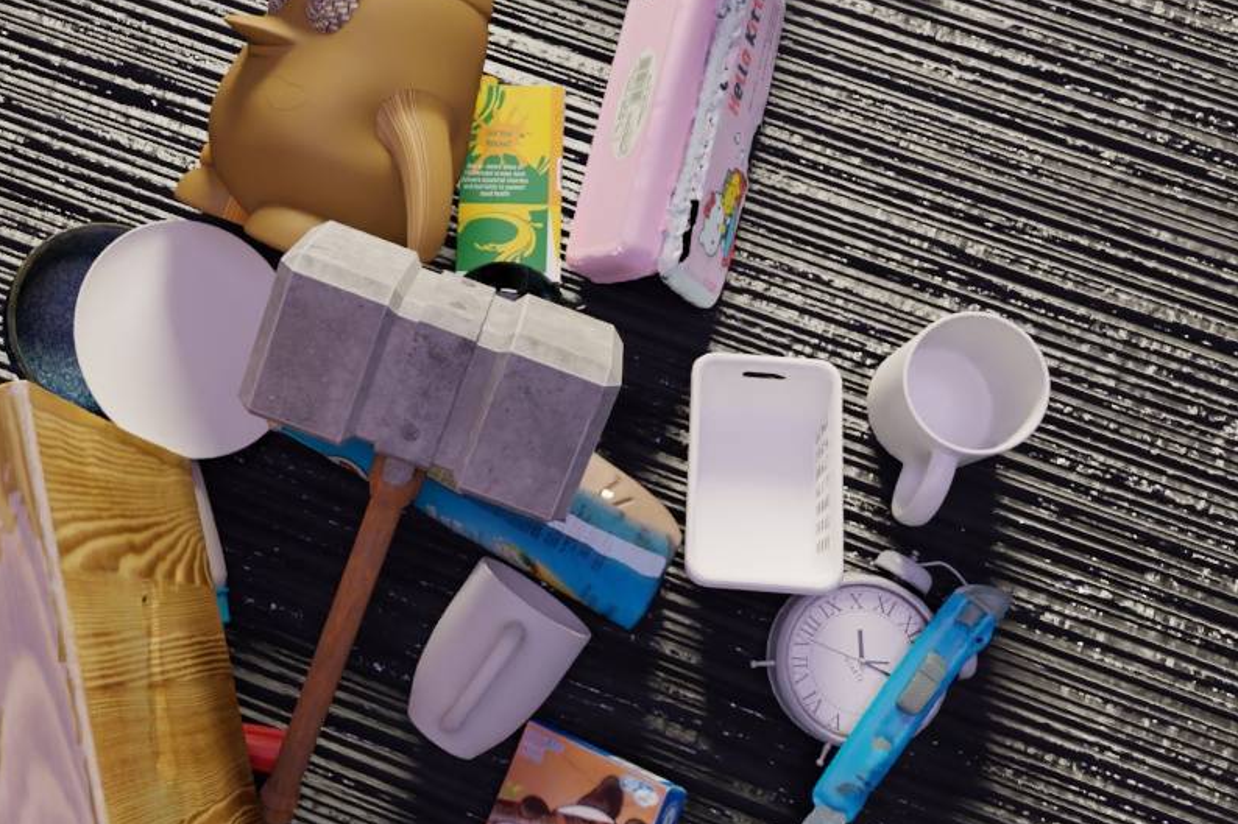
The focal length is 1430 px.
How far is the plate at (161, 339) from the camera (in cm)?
79.6
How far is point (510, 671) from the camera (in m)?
0.708
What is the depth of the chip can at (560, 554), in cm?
78.0
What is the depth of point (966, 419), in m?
0.727
